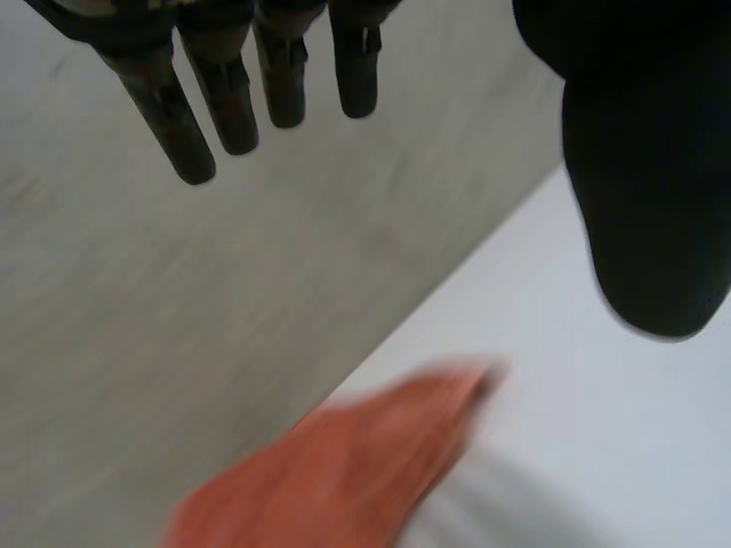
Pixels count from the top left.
Input: Is the spot at (291,248) less than 1000 mm out from the lens?
Output: Yes
Input: Is the spot at (260,376) at less than 300 mm from the camera?
Output: No
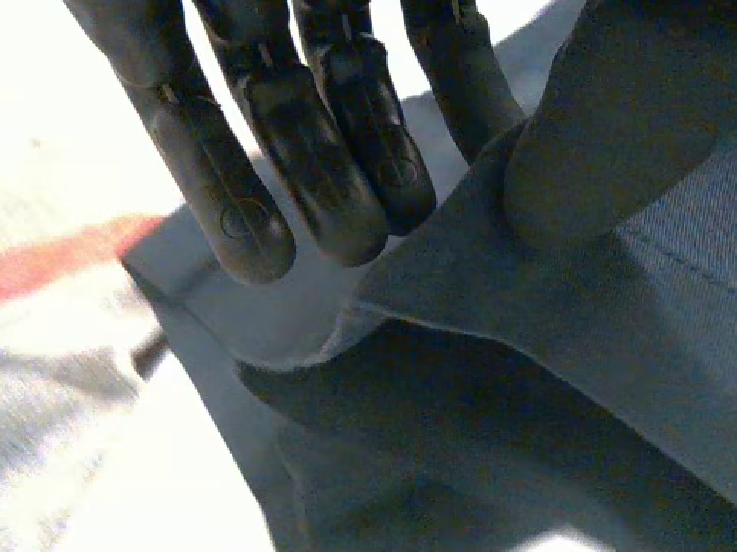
Input: Is the spot at (145,177) less than 400 mm out from the lens?
Output: No
Input: Is the spot at (67,113) at less than 1000 mm from the camera?
Output: Yes
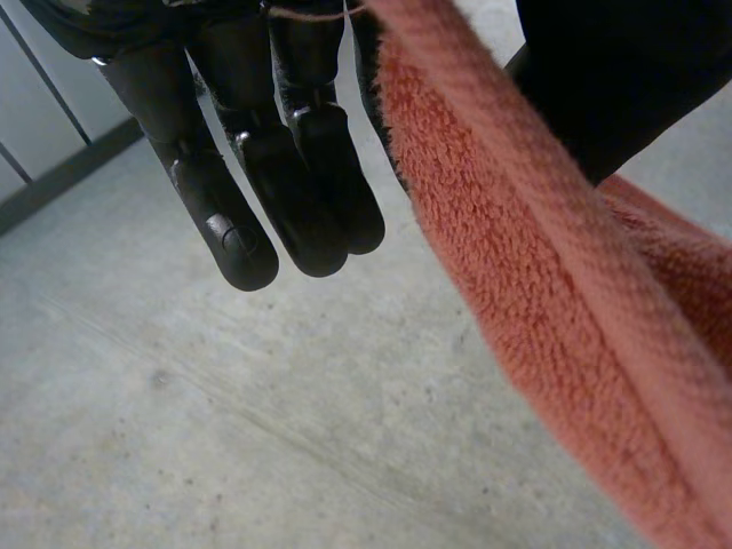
Input: Is the spot at (40,309) less than 2000 mm out from the lens?
Output: Yes
Input: Is the spot at (22,273) at less than 2300 mm from the camera?
Output: Yes
